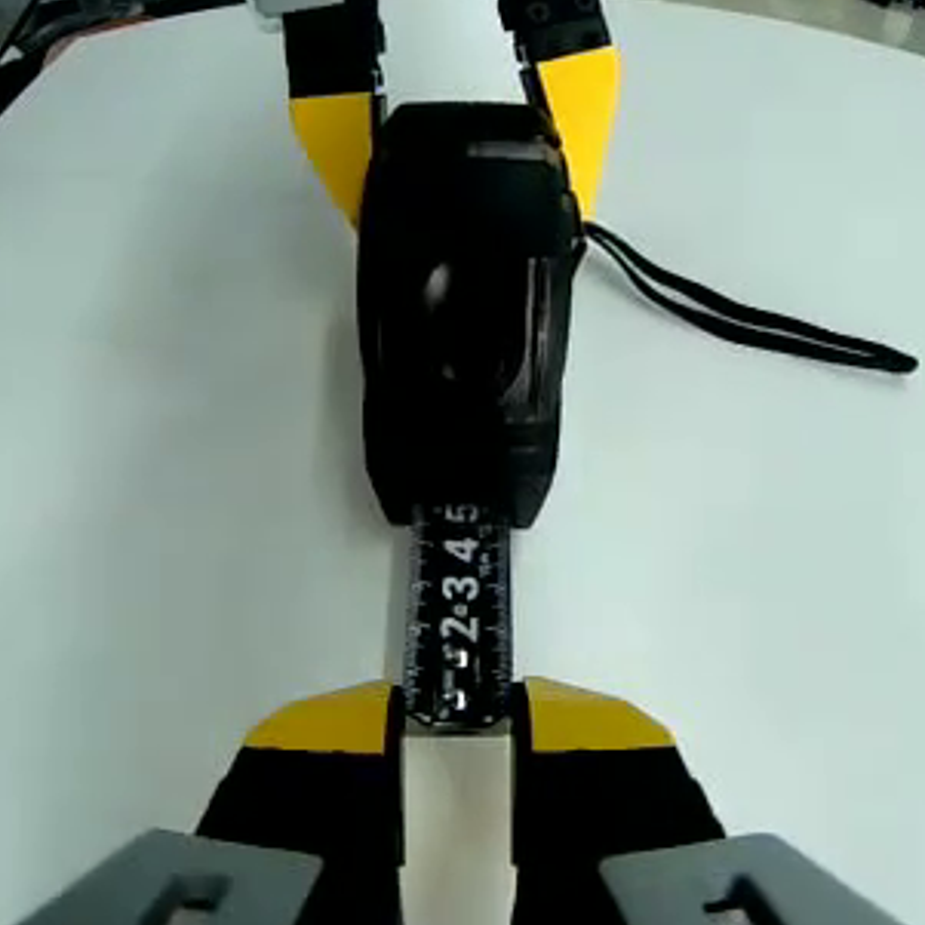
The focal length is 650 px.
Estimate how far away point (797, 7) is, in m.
2.615
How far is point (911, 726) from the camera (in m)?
0.128
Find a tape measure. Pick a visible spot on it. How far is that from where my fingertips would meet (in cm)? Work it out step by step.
Where the fingertips would meet: pixel (485, 675), depth ≈ 12.5 cm
Tape measure: pixel (459, 671), depth ≈ 12.2 cm
Forward = object depth − fingertip depth = 12.2 − 12.5 = -0.3 cm
Right of the fingertips ≈ -0.5 cm
Down from the fingertips ≈ -0.3 cm
Total distance = √(forward² + right² + down²) = √((-0.3)² + (-0.5)² + (-0.3)²) = 0.7 cm
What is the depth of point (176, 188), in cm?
26.4
